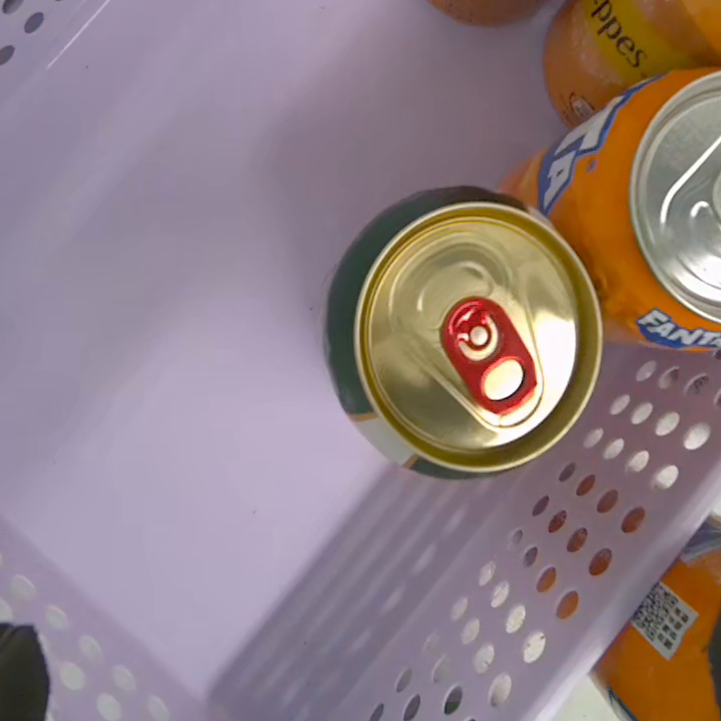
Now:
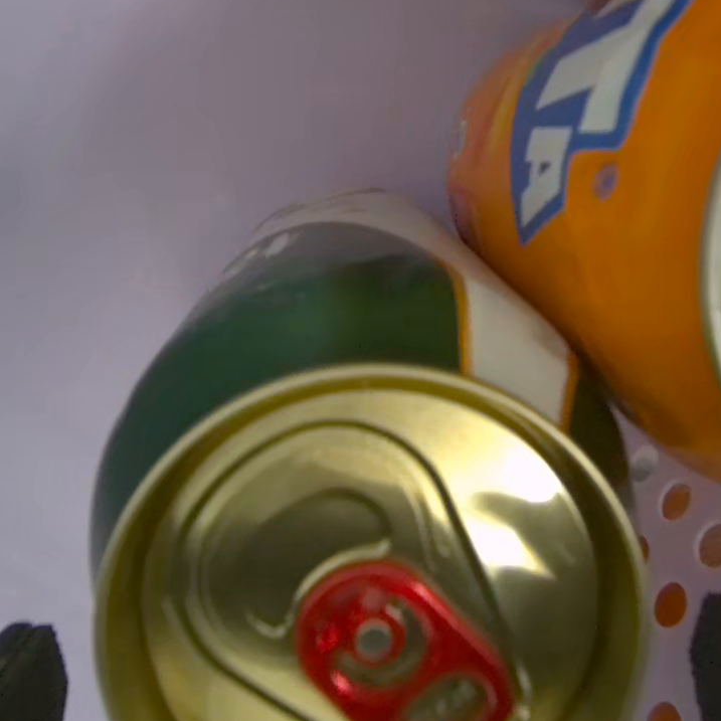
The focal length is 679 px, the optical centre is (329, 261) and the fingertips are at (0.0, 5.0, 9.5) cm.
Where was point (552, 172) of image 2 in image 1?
[564, 172]
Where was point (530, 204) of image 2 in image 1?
[549, 194]
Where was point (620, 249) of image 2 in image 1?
[596, 191]
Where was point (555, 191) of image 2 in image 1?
[565, 179]
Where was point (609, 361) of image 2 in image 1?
[588, 250]
